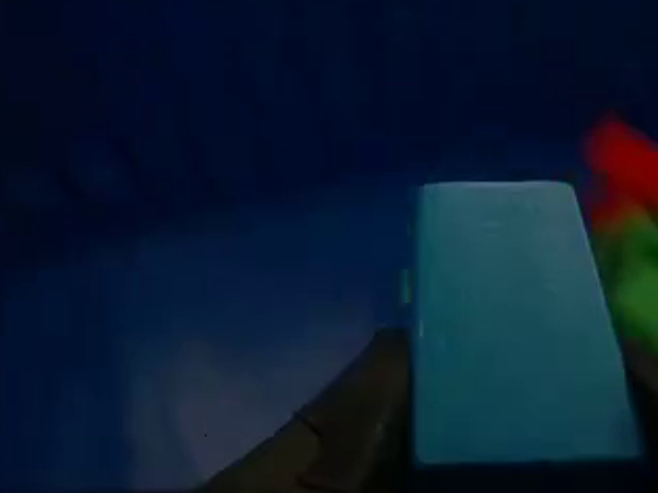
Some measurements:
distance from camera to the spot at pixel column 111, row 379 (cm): 36.1
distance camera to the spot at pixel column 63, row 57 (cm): 31.7
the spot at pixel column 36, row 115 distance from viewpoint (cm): 34.2
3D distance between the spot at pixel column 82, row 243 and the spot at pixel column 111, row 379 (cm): 8.1
